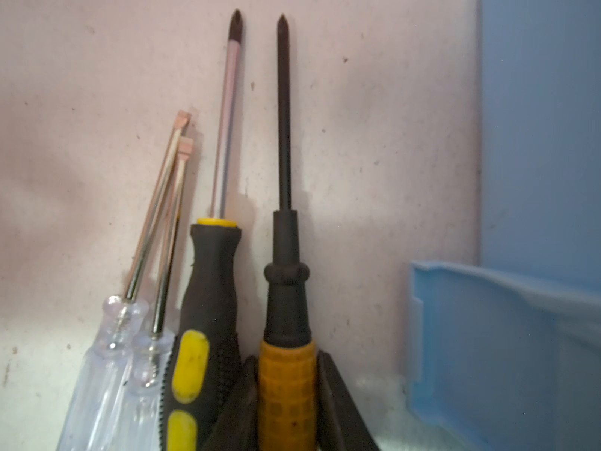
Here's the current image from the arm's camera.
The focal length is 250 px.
[request] In this picture, how far from the camera is the black-and-yellow screwdriver at (211,273) (m)?
[reply] 0.084 meters
[request] Between the orange-handled screwdriver at (286,390) and point (397,398), which is further from where the shot was taken?
[reply] Point (397,398)
[request] Is point (386,273) more in the foreground than point (488,403)?
[reply] No
